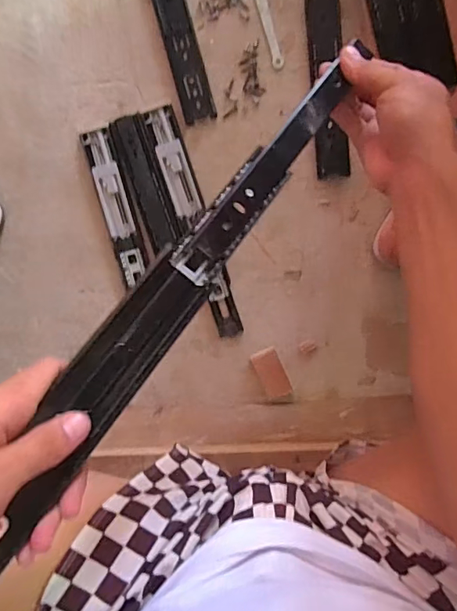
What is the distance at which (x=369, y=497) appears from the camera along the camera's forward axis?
40.3 centimetres

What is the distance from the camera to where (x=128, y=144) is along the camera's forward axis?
663mm

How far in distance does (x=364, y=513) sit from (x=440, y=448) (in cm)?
11.4

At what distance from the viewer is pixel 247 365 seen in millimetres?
697

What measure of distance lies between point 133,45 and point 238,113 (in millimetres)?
167

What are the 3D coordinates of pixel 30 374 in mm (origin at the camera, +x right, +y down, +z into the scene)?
(-114, 40, 289)

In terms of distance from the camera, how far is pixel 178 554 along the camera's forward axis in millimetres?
394

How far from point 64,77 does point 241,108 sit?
0.245 metres

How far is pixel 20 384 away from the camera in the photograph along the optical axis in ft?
0.931

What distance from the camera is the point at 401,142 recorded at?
34.9 centimetres

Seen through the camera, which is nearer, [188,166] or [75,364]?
[75,364]

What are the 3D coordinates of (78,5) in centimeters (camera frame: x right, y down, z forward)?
(-20.0, -40.3, 65.1)

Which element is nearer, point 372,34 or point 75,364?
point 75,364

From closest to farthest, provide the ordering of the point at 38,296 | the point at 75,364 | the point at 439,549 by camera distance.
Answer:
the point at 75,364 < the point at 439,549 < the point at 38,296

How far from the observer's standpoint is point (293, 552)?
36.3cm

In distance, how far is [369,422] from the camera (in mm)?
588

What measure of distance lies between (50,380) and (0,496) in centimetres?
6.7

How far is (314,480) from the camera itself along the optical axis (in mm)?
471

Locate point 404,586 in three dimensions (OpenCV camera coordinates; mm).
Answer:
(131, 209, 362)

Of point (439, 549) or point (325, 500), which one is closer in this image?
point (439, 549)

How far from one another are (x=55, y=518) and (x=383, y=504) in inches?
9.90

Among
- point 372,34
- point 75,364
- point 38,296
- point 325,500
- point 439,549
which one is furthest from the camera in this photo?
point 38,296

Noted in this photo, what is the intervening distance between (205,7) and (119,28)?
0.389 feet
